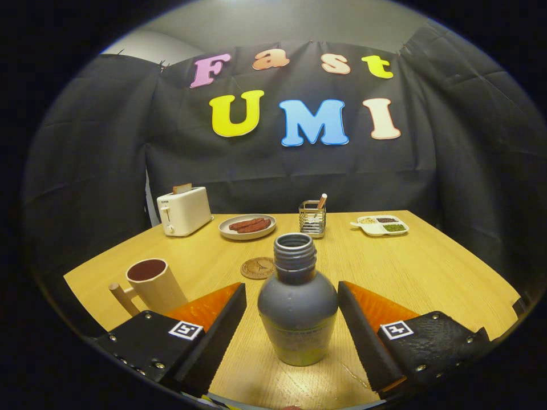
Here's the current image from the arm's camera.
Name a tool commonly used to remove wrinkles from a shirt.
A clothes iron.
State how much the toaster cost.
The photo can't show what the toaster cost, so I can't tell.
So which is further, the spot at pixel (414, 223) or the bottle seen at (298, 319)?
spot at pixel (414, 223)
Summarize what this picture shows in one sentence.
A gripper with orange and black fingers is at a dark grey bottle on a wooden table, with a mug, a toaster and dishes around it and colorful letters on a black curtain behind.
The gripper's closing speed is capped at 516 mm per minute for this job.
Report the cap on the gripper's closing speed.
The closing speed is capped at 516 mm per minute.
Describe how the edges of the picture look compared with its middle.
The corners are black and the view is curved, as if through a fisheye lens, while the middle is fairly well lit.
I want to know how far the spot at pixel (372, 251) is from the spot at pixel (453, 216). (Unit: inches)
20
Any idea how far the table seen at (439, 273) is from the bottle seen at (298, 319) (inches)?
13
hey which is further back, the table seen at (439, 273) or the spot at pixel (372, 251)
spot at pixel (372, 251)
